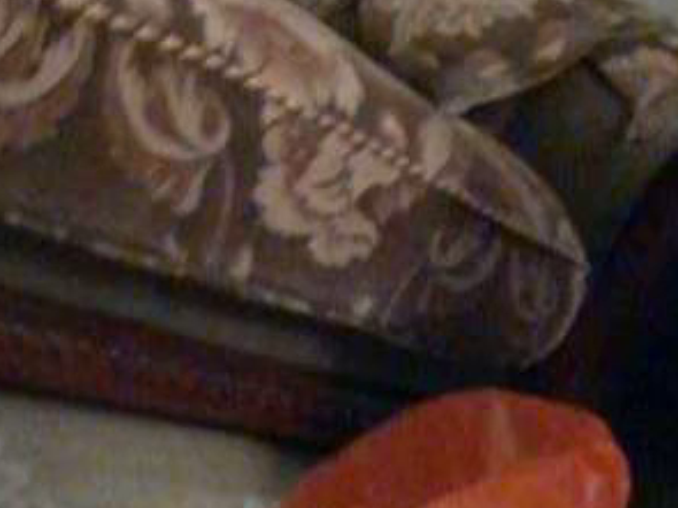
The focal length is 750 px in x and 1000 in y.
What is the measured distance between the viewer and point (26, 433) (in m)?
0.903

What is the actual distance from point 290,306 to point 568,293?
1.657 feet

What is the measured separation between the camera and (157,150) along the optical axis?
0.723 meters

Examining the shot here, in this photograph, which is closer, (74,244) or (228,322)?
(74,244)

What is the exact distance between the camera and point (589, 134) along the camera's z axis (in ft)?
4.223

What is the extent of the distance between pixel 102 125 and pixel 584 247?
2.808 ft

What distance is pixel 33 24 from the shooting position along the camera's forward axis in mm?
631

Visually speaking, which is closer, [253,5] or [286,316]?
[253,5]

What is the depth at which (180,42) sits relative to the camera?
0.712m

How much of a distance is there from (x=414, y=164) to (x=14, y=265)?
47.1 centimetres

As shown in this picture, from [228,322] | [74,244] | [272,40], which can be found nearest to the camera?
[74,244]

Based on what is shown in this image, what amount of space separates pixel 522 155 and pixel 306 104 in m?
0.631

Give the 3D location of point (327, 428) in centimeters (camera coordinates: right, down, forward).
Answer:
(-2.0, 20.0, 113.1)

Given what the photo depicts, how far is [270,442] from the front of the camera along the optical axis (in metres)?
1.204

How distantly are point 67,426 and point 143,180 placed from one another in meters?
0.362

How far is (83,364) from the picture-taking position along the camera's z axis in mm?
874

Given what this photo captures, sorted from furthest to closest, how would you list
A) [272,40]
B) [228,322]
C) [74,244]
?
[228,322] > [272,40] > [74,244]

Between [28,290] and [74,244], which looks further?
[28,290]

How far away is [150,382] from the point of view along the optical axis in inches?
36.75

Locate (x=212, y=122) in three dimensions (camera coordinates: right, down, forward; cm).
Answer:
(-12.8, -9.7, 74.7)

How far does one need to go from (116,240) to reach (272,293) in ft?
0.626

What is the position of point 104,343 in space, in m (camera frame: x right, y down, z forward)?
(-0.284, 0.081, 0.882)

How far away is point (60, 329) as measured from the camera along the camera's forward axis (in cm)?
84.7
